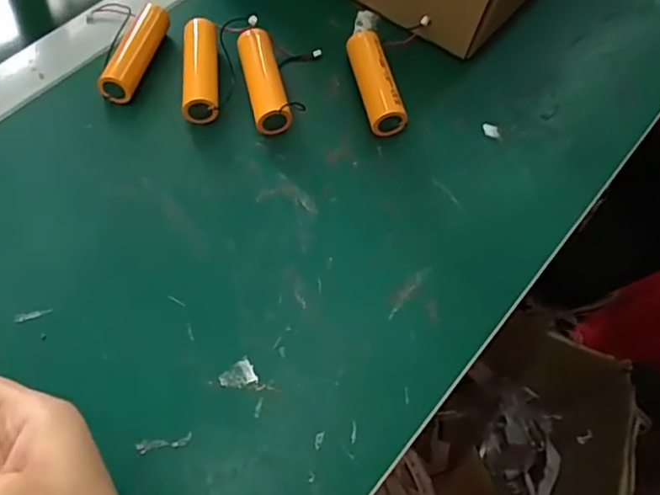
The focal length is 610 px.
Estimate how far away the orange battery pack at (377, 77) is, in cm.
38.8
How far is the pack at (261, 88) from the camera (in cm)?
38.4
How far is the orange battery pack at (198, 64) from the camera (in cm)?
39.0
